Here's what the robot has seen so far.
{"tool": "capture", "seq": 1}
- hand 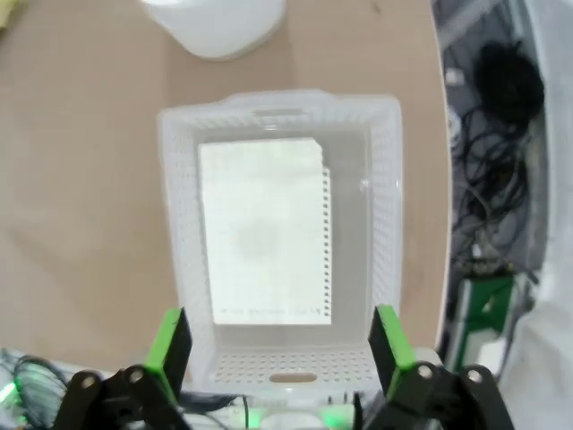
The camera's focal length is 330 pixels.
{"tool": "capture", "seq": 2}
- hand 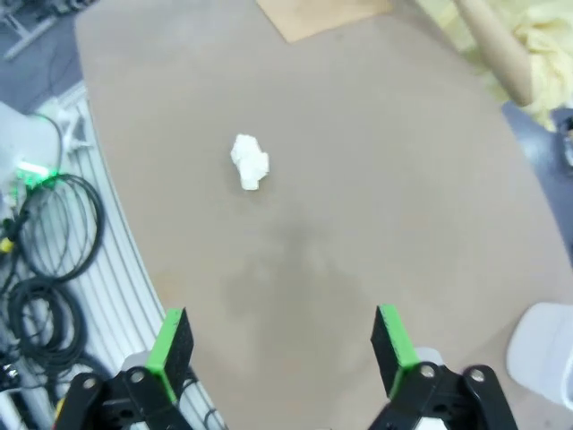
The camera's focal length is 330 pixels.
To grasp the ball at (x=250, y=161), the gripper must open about 4 cm.
